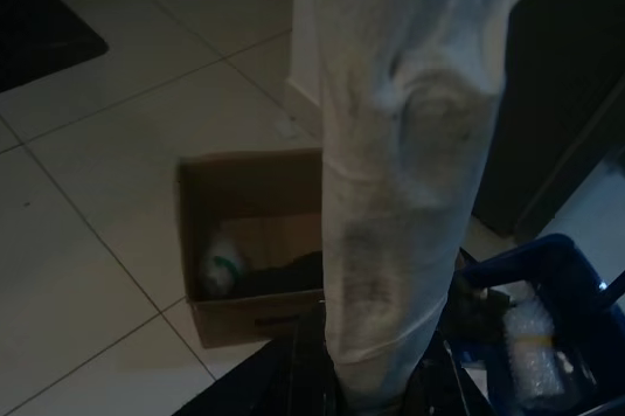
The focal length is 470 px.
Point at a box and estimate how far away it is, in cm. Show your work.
Location: (256, 195)
Edges: (247, 152), (256, 339)
Size in pixels = √((256 - 247)² + (339 - 152)²) = 187 px
Actual size ≈ 31.5 cm
Depth = focal length × actual size / size in pixels = 470 × 31.5 / 187 = 79.2 cm
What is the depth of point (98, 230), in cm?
86.8
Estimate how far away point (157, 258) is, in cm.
85.5
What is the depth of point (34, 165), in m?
0.916
